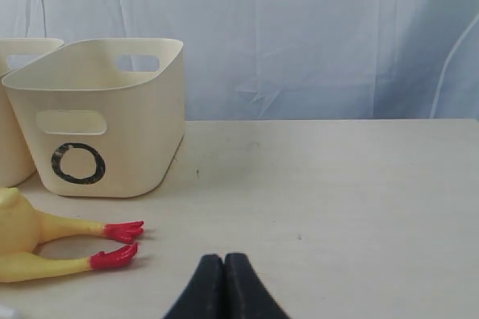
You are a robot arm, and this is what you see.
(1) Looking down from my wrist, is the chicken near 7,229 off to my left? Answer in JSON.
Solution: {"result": true}
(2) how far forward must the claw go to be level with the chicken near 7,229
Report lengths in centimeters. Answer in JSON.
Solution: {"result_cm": 22.5}
